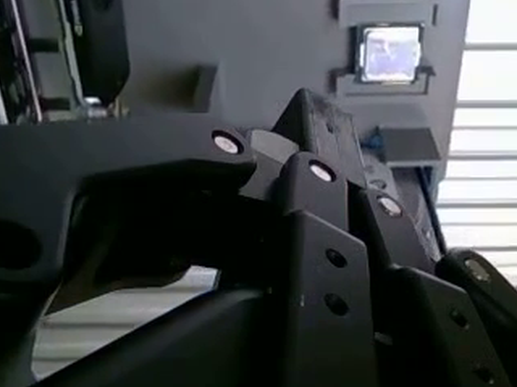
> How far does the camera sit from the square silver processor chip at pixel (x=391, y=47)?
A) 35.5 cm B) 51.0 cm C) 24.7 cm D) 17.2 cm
A
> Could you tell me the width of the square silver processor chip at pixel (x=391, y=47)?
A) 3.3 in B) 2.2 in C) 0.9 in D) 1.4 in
D
